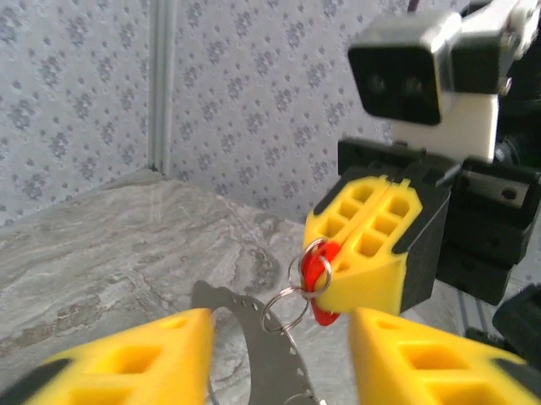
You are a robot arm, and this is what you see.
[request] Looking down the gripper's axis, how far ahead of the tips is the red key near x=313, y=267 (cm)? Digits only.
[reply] 4.0
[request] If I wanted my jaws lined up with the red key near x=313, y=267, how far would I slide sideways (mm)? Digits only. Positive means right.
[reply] 14
